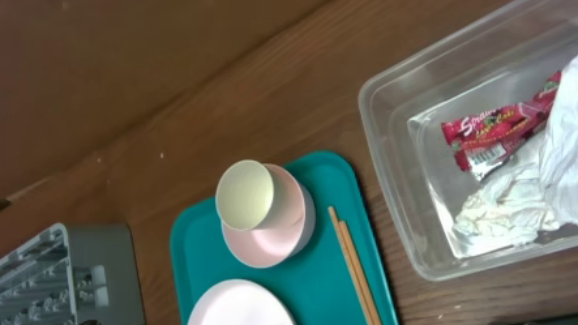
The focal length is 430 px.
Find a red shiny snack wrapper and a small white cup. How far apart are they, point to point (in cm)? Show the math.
Red shiny snack wrapper: pixel (486, 135), depth ≈ 37.9 cm
Small white cup: pixel (258, 199), depth ≈ 45.0 cm
Difference in the image plane ≈ 22.0 cm
Depth difference = 45.0 - 37.9 = 7.1 cm
Straight-line distance = √(difference in the image plane² + depth difference²) = √(22.0² + 7.1²) = 23.1 cm
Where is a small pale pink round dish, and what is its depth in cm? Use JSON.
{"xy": [262, 248], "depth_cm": 49.0}
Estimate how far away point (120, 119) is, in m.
0.690
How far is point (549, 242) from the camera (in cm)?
36.3
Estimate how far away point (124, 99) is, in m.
0.641
